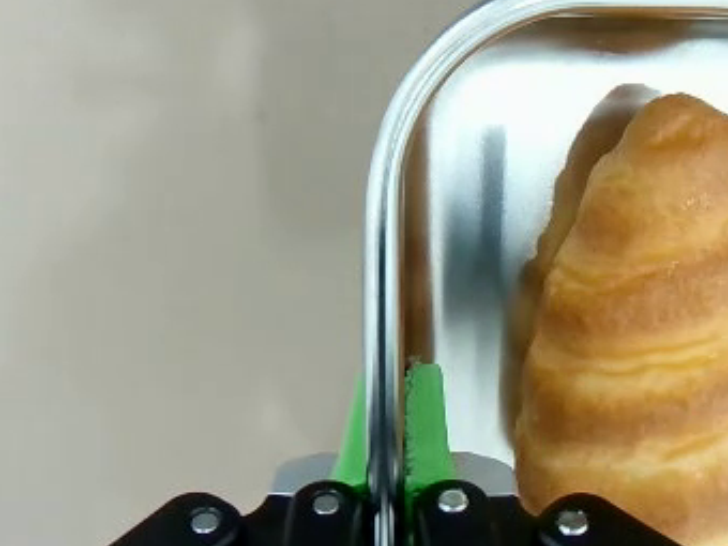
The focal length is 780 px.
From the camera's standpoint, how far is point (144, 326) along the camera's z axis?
0.329m

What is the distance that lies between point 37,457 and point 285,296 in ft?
0.490

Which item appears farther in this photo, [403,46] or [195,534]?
[403,46]

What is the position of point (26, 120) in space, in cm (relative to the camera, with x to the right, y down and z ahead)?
(-14.4, -6.3, 30.5)

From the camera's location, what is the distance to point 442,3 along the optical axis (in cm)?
29.6

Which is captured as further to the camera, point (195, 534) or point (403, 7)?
point (403, 7)

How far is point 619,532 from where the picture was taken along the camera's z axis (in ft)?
0.325

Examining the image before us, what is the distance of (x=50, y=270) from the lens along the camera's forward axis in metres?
0.322

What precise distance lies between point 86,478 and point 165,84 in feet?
0.622

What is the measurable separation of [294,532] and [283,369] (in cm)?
23.4

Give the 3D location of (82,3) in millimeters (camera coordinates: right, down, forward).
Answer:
(-117, -110, 293)

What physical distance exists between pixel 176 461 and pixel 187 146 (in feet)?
0.475

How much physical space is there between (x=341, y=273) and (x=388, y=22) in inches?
4.13

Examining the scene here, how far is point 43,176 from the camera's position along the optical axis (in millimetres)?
311

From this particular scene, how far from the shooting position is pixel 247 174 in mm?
313

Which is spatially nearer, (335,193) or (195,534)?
(195,534)

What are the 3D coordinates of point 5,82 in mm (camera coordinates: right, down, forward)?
(-154, -79, 301)

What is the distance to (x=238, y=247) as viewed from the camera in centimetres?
32.1

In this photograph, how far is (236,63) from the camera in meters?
0.301

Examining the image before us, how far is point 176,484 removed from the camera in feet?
1.149

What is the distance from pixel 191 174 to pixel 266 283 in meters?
0.055
